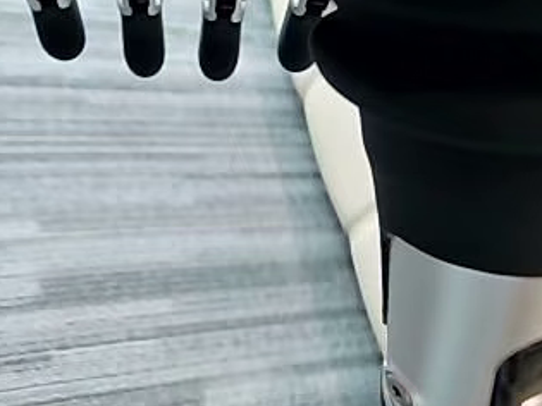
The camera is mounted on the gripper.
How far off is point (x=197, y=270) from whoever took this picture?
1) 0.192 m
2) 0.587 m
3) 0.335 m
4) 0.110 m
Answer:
2)
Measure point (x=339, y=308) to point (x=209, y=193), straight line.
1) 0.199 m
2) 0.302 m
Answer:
1)
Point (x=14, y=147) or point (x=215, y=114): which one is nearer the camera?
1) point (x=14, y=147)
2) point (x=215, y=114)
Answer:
1)
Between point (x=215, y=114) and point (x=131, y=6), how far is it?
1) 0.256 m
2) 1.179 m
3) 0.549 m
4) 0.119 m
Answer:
3)
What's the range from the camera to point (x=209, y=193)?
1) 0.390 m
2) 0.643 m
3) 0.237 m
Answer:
2)
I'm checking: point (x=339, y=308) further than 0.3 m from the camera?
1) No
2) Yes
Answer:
2)
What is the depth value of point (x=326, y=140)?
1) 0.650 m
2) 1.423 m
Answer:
1)
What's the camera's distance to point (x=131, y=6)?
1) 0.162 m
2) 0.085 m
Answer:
1)
